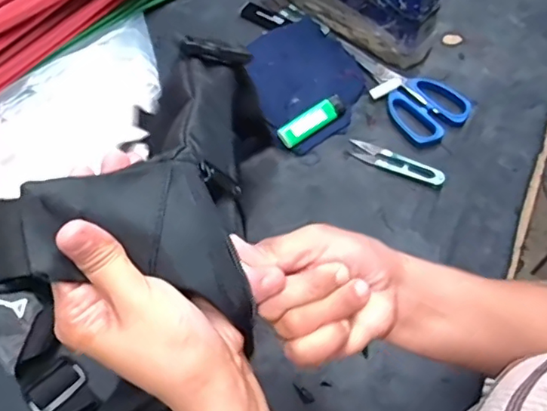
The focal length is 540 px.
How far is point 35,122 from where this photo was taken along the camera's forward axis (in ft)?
1.90

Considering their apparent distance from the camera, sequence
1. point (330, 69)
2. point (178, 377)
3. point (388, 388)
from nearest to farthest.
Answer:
point (178, 377), point (388, 388), point (330, 69)

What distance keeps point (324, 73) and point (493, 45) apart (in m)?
0.22

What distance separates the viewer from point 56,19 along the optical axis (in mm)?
576

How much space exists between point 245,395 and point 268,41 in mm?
475

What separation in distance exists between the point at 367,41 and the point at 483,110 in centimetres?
15.5

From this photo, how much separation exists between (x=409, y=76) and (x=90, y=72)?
1.192 feet

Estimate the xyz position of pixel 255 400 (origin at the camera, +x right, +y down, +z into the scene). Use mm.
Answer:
(-9, 101, 281)

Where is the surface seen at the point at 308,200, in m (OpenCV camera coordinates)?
(0.036, -0.005, 0.548)

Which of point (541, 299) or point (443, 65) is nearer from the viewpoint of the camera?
point (541, 299)

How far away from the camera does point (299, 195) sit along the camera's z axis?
0.55 meters

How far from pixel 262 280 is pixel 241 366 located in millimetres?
46

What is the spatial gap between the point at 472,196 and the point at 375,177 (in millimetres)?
100

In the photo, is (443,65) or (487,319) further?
(443,65)

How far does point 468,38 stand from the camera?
2.191ft

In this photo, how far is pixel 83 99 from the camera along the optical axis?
595 mm

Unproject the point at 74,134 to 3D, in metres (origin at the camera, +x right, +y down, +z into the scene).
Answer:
(-0.216, -0.076, 0.586)

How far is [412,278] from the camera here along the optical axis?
321 millimetres

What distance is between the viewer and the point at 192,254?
268mm

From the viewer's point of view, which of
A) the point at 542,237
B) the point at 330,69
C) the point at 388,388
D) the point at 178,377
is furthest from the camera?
the point at 542,237

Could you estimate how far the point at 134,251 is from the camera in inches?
10.51

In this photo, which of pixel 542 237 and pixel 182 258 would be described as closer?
pixel 182 258

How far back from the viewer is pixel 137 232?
263 mm
